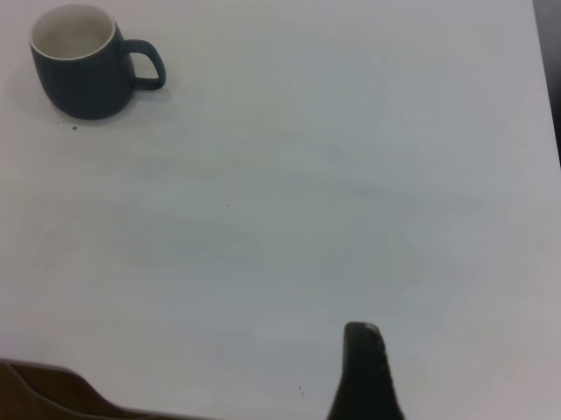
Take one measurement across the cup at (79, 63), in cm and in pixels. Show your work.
Physical span ≈ 9.7 cm
Edges: (42, 84), (123, 39)
Span in pixels = √((123 − 42)² + (84 − 39)²) = 93 px
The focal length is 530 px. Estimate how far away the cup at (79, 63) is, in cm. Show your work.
Depth = focal length × physical span / span in pixels = 530 × 9.7 / 93 = 55.3 cm
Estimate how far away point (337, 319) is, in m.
0.481
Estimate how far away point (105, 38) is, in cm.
52.5
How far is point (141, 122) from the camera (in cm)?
57.7
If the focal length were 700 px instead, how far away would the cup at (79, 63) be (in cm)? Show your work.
Depth = focal length × physical span / span in pixels = 700 × 9.7 / 93 = 73.0 cm
